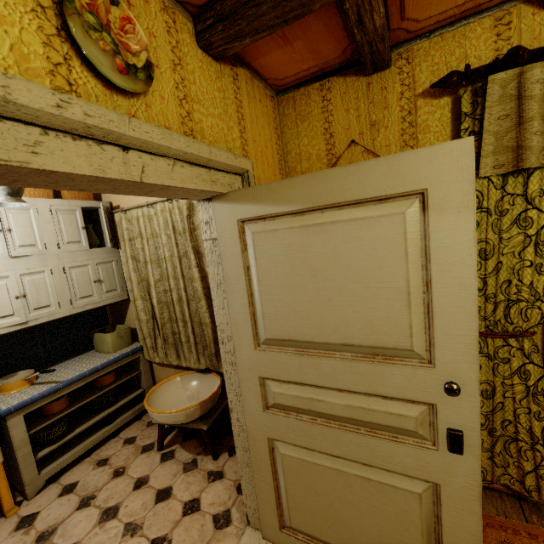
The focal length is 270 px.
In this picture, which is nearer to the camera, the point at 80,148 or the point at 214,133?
the point at 80,148

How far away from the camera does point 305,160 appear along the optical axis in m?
2.02

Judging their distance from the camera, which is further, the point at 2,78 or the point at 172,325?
the point at 172,325

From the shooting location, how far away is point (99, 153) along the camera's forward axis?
0.82 meters

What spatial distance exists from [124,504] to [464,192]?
294 cm

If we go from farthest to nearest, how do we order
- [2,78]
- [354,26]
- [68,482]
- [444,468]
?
[68,482] → [354,26] → [444,468] → [2,78]

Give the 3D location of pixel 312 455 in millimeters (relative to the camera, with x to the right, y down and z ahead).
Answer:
(212, 961, 1427)

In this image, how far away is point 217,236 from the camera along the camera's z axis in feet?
4.73

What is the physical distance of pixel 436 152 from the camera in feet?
3.11

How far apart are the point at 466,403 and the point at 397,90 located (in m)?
1.75

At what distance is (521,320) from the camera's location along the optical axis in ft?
4.92

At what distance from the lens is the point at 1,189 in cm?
166

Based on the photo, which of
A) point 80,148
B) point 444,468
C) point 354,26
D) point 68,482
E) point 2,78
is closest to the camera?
point 2,78

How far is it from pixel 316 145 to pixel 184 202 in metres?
1.24

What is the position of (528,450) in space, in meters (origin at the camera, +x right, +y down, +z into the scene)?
(1.50, 1.04, 1.59)

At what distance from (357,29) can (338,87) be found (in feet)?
1.71

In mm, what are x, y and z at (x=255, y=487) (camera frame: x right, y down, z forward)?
(-100, 1301, 1643)

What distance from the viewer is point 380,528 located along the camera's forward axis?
1.31m

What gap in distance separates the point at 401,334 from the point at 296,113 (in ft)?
5.59

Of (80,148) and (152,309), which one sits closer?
(80,148)

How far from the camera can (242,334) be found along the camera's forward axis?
1.48m

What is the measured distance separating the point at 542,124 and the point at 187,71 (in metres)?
1.69

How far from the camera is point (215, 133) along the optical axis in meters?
1.37
